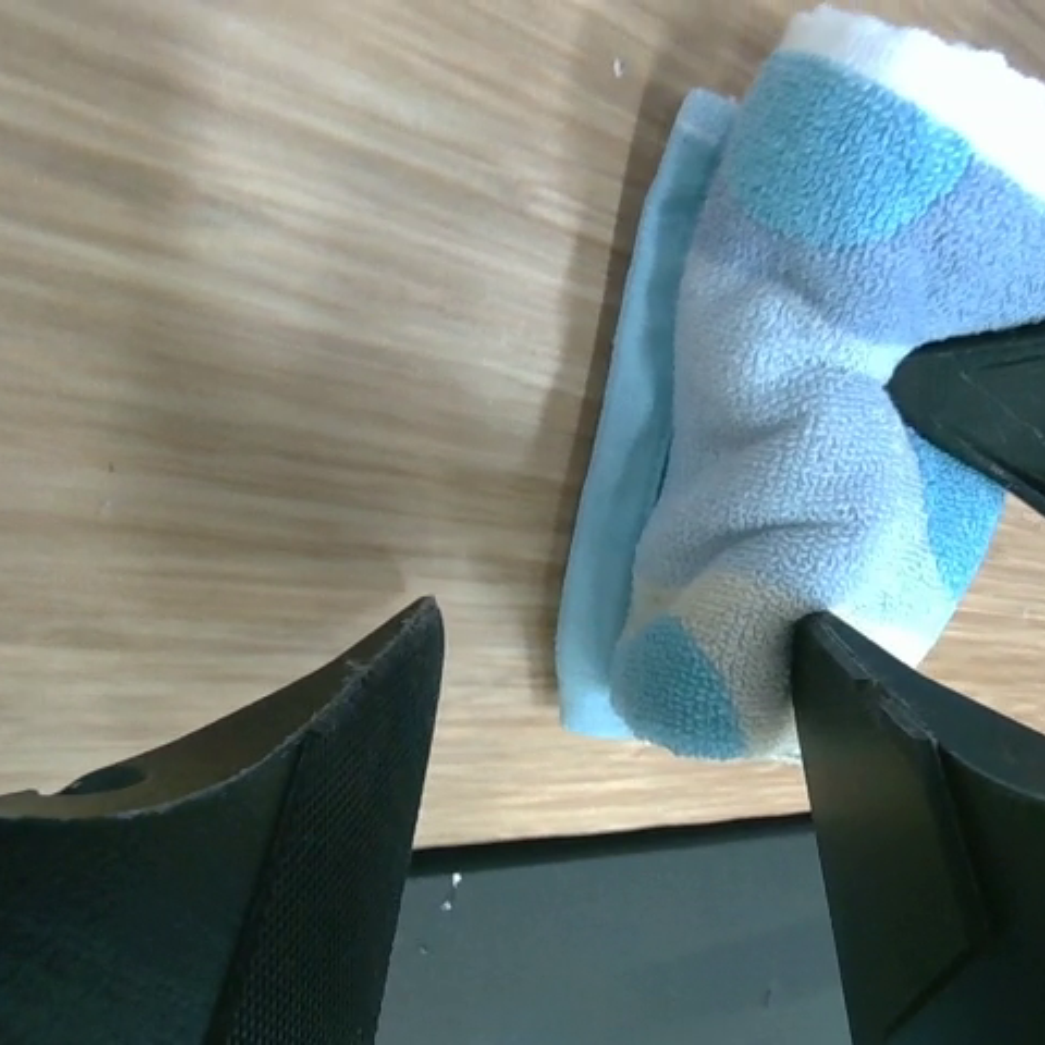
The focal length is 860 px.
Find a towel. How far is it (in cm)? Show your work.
Pixel: (893, 197)
Edge pixels: (723, 759), (947, 45)
Apparent size = sqrt((947 - 723)**2 + (759 - 45)**2) = 748 px
Actual size ~ 11.7 cm
Depth = focal length * actual size / apparent size = 860 * 11.7 / 748 = 13.5 cm
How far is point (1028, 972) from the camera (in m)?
0.067
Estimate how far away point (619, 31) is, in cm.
14.4
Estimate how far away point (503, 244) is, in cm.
14.6
